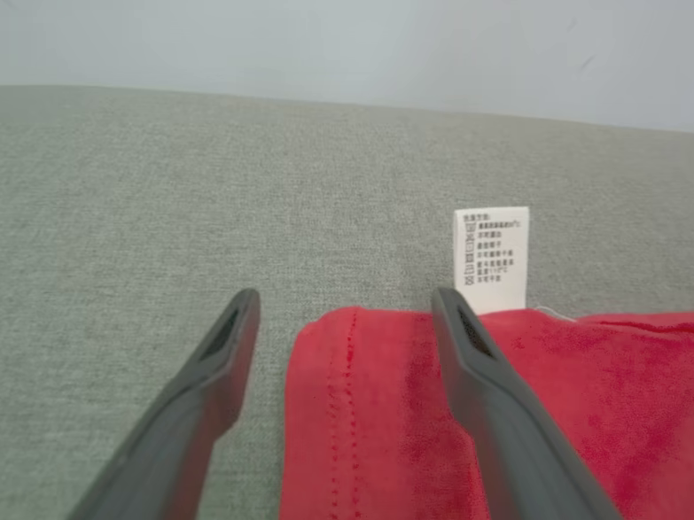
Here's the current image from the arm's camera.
Q: What's the range from the camera to pixel (x=554, y=273)? (Unit: cm) Return JSON.
A: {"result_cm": 17.3}
Q: nearer the camera? pixel (x=214, y=294) or pixel (x=483, y=128)
Return JSON.
A: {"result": "pixel (x=214, y=294)"}
Q: How much further from the camera does pixel (x=341, y=34) appear to be than pixel (x=25, y=210)? (Unit: cm) Return JSON.
A: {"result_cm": 23.3}
Q: How far away from the viewer does pixel (x=546, y=261) sit? (Unit: cm) Return JSON.
A: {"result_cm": 17.8}
Q: How far does the camera sit from pixel (x=492, y=418)? (Unit: cm) Return JSON.
A: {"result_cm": 7.3}
Q: Pixel (x=341, y=34) is how far from pixel (x=214, y=294)? (Unit: cm) Return JSON.
A: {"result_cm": 34.3}
Q: Measure how far pixel (x=546, y=261) and pixel (x=25, y=210) are from each other. (Unit: cm) Return JSON.
A: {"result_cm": 21.5}
Q: So how far is pixel (x=492, y=418) from pixel (x=483, y=128)? (Unit: cm) Return JSON.
A: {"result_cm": 25.1}
